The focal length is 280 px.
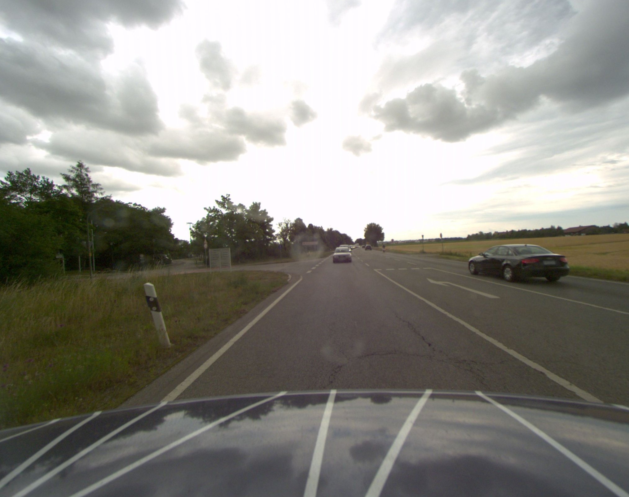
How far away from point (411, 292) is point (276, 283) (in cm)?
600

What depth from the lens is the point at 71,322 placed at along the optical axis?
6918 millimetres

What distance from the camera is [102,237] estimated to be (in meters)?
43.7

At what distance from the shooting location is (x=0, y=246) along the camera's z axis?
12154 millimetres

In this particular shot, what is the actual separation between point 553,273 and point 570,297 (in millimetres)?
785

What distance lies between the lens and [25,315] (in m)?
7.09

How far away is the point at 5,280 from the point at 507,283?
65.1 ft

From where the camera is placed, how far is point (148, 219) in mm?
53578

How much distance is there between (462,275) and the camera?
13.8 m

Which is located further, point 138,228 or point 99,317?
point 138,228

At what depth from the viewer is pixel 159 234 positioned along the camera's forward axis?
53.0 metres

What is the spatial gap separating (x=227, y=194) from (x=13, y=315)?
35.0 m

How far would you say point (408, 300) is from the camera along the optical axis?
826 centimetres

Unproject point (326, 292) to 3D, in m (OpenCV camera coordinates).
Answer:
(0.50, 1.60, 10.39)

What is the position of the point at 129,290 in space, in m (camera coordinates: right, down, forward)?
(-6.61, 1.52, 10.68)

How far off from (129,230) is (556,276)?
62625mm

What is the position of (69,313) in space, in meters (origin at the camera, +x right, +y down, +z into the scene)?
(-6.20, 1.66, 7.68)

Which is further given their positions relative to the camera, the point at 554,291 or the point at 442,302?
the point at 554,291

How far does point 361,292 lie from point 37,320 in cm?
871

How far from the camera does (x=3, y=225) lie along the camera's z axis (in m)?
10.9

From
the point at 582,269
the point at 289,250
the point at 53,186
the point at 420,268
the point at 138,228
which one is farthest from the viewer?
the point at 289,250

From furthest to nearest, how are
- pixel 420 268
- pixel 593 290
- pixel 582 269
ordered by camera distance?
pixel 420 268 → pixel 593 290 → pixel 582 269

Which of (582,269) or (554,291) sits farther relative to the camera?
(554,291)
